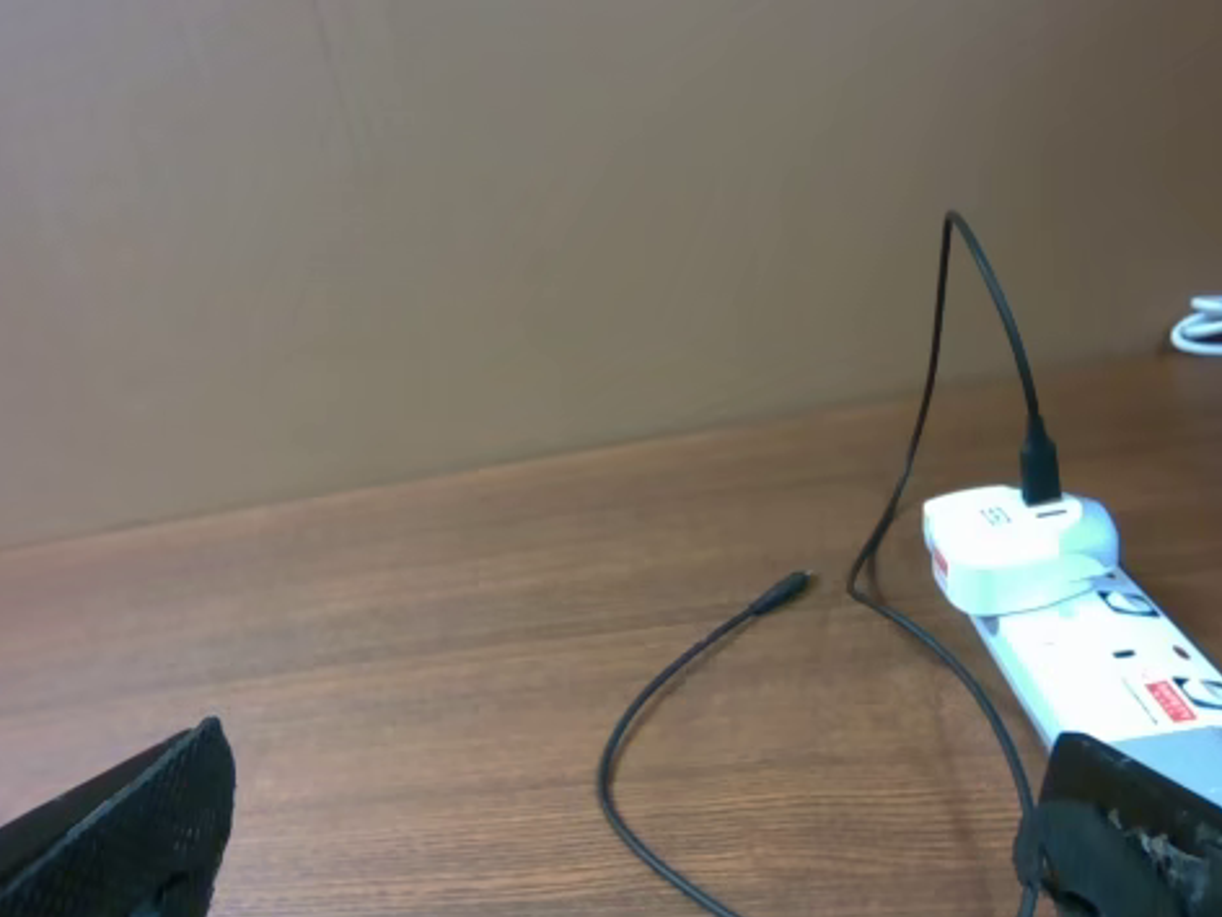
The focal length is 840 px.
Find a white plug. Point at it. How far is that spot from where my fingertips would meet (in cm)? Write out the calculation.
Where the fingertips would meet: pixel (634, 773), depth ≈ 9.5 cm
White plug: pixel (1021, 555), depth ≈ 32.9 cm
Ahead = object depth - fingertip depth = 32.9 - 9.5 = 23.4 cm
Right of the fingertips ≈ 15.2 cm
Down from the fingertips ≈ 0.1 cm
Distance = sqrt(ahead^2 + right^2 + down^2) = sqrt(23.4^2 + 15.2^2 + 0.1^2) = 27.9 cm
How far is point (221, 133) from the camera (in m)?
0.559
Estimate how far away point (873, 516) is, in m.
0.475
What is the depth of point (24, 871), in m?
0.064
